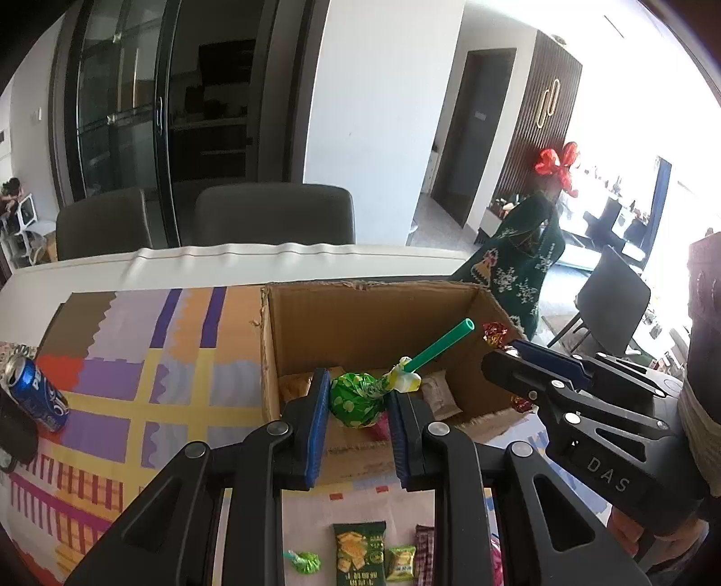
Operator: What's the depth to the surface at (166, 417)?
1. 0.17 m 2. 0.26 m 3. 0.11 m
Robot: 2
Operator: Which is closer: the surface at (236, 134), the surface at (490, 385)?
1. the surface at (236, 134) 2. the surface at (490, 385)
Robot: 2
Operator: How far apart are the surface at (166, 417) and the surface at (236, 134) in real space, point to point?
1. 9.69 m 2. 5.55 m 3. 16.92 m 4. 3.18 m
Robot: 4
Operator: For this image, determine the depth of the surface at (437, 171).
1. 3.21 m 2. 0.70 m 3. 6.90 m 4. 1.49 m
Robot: 1
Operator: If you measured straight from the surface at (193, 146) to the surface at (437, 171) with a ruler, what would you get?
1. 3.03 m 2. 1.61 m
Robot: 1
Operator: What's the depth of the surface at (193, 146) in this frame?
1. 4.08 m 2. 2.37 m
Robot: 2
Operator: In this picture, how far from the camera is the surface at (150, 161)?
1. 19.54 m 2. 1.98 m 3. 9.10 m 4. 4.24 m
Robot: 2
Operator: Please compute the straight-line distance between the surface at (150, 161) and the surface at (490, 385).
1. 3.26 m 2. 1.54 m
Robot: 1
